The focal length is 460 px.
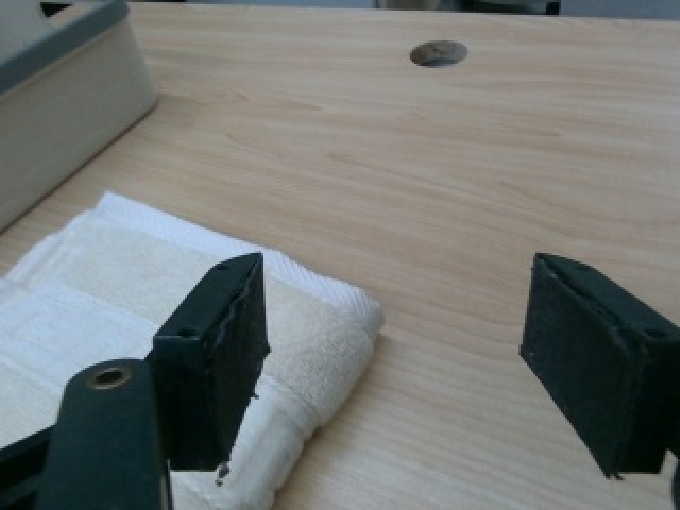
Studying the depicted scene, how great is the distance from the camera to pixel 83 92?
33.9 cm

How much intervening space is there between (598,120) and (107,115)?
0.357 m

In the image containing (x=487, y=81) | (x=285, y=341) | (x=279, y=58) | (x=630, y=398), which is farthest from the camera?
(x=279, y=58)

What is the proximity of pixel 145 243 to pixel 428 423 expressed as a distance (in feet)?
0.498

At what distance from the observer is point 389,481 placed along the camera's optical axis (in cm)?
17.3

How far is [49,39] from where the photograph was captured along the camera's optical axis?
30.5 centimetres

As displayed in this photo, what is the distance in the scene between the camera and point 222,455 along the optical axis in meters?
0.071

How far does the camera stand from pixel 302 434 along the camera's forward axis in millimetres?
170

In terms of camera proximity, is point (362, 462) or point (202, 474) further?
point (362, 462)

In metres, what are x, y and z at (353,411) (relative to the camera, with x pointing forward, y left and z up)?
(0.194, -0.006, -0.066)

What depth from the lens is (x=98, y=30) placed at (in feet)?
1.092

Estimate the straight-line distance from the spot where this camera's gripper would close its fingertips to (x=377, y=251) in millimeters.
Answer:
140

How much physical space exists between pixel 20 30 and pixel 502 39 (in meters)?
0.446

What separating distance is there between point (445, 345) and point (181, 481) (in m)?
0.118

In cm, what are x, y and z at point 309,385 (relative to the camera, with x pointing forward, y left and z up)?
(17.0, 1.1, -4.8)

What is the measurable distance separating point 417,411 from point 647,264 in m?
0.134

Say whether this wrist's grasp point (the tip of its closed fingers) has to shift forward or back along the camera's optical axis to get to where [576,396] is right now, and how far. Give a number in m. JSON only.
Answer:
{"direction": "back", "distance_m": 0.035}

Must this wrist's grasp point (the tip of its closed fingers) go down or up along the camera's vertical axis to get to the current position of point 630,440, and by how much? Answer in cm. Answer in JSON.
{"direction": "down", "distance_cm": 2.1}

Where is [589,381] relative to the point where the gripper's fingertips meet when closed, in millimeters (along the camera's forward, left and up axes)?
(-38, -28, -14)

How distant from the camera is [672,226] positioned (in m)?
0.230

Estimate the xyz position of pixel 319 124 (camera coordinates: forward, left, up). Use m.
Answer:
(0.347, 0.015, 0.098)

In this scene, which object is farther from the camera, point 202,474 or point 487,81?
point 487,81

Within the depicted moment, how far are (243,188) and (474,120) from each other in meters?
0.167

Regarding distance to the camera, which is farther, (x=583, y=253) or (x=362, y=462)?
(x=583, y=253)

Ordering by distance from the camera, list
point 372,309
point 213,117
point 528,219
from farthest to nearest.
point 213,117 → point 528,219 → point 372,309

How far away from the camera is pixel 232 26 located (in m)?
0.508

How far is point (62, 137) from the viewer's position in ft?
1.099
